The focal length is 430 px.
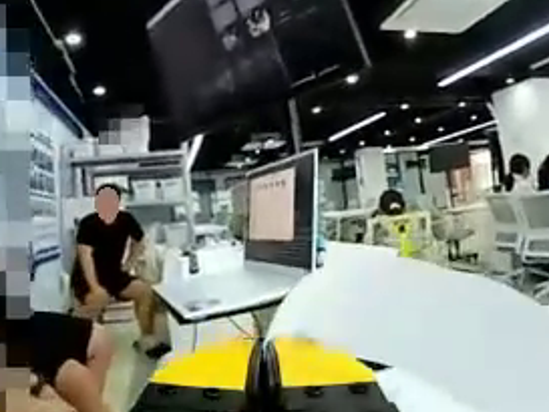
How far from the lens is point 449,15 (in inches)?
125.43

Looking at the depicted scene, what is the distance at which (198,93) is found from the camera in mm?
988

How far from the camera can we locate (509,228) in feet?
11.183

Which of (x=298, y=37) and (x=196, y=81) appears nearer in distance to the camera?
(x=298, y=37)

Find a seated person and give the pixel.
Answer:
(105,256)

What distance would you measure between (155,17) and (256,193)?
1.774 ft

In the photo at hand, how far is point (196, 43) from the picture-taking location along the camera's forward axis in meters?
0.936

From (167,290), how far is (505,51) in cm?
486.9

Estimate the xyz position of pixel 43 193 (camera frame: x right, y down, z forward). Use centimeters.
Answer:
(-212.9, -5.8, 350.0)

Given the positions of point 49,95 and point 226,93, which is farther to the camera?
point 49,95

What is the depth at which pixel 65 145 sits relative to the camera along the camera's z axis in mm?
4135

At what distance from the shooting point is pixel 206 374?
9.5 centimetres

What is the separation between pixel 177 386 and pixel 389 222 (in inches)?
103.23

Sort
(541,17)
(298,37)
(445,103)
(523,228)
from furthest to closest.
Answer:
(445,103) > (541,17) > (523,228) > (298,37)

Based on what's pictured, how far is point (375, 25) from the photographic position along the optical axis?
3.514 metres

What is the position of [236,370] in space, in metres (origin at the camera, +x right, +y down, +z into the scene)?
(-0.009, 0.040, 0.097)

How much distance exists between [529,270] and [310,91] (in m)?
3.267

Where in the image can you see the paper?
(481,356)

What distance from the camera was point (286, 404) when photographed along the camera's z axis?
0.080 m
